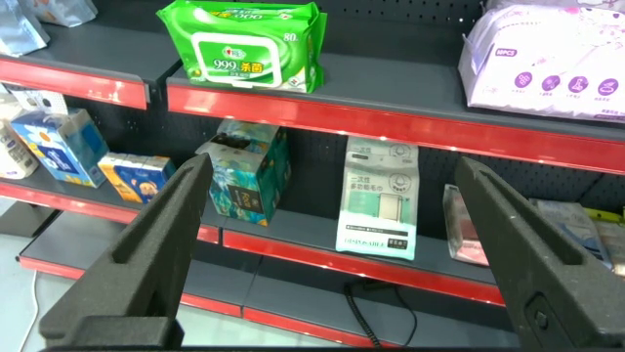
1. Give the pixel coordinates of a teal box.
(245,181)
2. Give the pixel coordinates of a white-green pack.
(379,197)
